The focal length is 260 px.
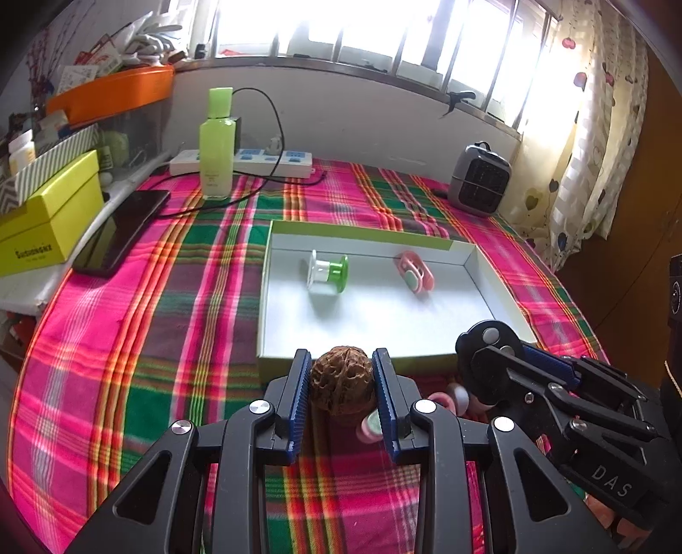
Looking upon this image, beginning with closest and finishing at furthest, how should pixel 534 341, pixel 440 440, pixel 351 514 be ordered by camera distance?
1. pixel 440 440
2. pixel 351 514
3. pixel 534 341

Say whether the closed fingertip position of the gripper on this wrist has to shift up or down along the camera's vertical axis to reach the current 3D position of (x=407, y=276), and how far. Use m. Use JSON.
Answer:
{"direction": "up", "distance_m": 0.048}

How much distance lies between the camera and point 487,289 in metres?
0.272

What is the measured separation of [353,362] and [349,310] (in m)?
0.124

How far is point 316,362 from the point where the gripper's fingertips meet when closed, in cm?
2.4

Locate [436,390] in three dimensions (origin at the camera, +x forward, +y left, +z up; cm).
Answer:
(18.6, -7.5, -7.9)

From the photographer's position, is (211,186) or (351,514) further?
(211,186)

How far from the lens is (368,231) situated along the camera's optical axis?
0.861 ft

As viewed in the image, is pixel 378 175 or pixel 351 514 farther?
pixel 378 175

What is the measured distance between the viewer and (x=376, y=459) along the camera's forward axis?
0.143 metres

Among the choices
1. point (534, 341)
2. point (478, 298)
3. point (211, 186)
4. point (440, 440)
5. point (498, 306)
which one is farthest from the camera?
point (211, 186)

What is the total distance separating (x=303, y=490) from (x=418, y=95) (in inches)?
28.36

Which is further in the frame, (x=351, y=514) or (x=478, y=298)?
(x=478, y=298)

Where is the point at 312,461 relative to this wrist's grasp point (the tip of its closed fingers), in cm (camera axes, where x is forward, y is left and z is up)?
(0.6, 1.7, -7.0)

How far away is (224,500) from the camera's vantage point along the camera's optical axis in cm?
4.1

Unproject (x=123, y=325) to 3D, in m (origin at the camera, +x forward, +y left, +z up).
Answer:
(0.164, 0.182, -0.030)

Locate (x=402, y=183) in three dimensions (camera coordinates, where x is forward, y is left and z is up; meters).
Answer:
(0.497, -0.126, 0.219)

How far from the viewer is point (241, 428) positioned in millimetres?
67

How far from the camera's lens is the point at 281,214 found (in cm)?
31.4

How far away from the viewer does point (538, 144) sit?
0.508 meters

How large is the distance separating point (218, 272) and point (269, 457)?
0.658 ft

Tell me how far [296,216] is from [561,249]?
658mm

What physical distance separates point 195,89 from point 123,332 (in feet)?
1.821

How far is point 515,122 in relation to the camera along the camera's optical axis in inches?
21.43

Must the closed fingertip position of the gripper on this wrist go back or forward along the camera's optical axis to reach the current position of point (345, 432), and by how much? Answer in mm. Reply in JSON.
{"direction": "forward", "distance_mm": 23}

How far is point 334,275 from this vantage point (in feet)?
0.737

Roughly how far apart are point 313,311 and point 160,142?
1.918 feet
